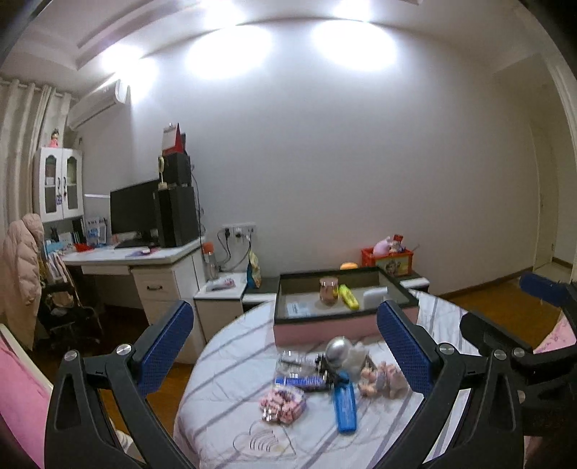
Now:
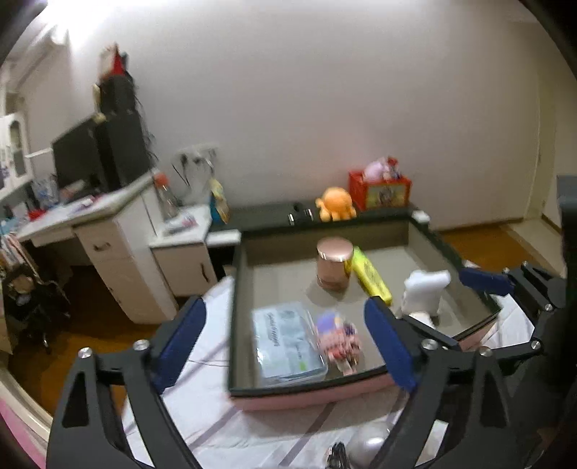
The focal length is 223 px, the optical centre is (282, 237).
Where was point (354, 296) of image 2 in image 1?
[339, 306]
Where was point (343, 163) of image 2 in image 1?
[357, 242]
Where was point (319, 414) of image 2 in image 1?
[314, 346]
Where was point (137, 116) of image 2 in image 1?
[192, 190]
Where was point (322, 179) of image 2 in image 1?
[340, 256]
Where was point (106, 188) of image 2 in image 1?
[163, 244]
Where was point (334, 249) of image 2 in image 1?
[327, 281]
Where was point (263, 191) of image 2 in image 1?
[291, 264]
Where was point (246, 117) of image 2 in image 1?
[279, 203]
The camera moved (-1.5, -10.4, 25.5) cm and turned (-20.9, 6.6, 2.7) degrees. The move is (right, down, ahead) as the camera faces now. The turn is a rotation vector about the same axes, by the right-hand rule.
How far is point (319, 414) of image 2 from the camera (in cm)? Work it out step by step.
In image 1: (314, 346)
Lens distortion: too large to triangulate
Depth: about 14.6 cm
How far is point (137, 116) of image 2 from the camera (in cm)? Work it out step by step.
In image 1: (192, 190)
Lens distortion: too large to triangulate
Depth: about 84.7 cm
